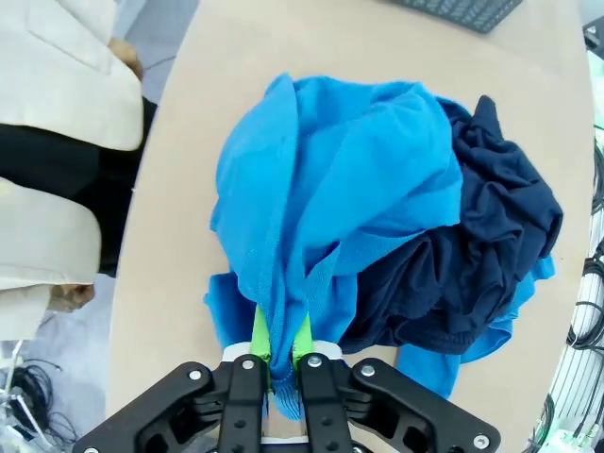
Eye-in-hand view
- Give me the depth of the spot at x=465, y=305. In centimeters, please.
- roughly 25.4cm
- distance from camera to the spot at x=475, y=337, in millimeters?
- roughly 277mm
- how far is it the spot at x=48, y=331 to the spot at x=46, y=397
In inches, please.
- roughly 14.7in
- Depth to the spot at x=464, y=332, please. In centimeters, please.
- roughly 27.4cm
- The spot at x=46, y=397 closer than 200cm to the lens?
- yep
